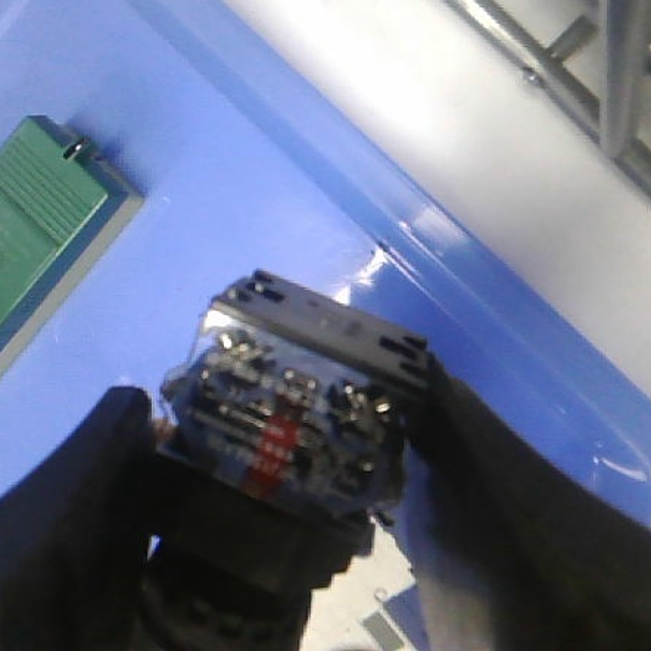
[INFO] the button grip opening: 36 mm
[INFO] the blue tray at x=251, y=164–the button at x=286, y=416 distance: 170 mm
